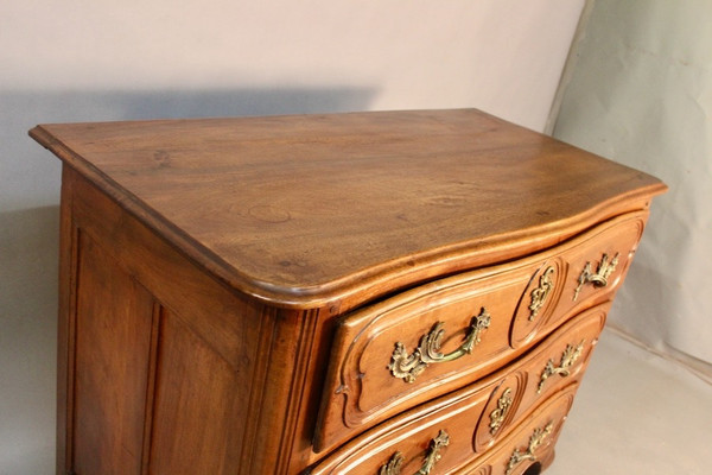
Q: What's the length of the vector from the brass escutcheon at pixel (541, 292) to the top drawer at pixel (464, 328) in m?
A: 0.25 meters.
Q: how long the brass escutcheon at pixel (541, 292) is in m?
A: 0.11 meters.
